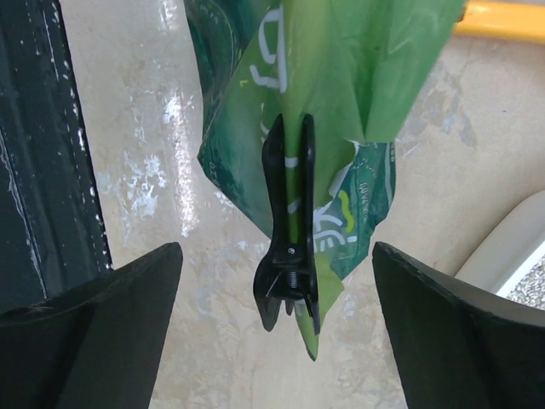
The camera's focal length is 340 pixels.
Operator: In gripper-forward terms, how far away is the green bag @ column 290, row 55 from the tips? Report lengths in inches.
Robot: Something like 0.6 in.
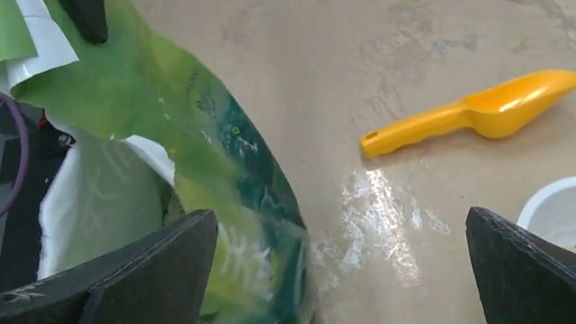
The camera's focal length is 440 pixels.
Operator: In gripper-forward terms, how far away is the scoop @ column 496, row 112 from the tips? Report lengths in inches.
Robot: Something like 8.9 in.
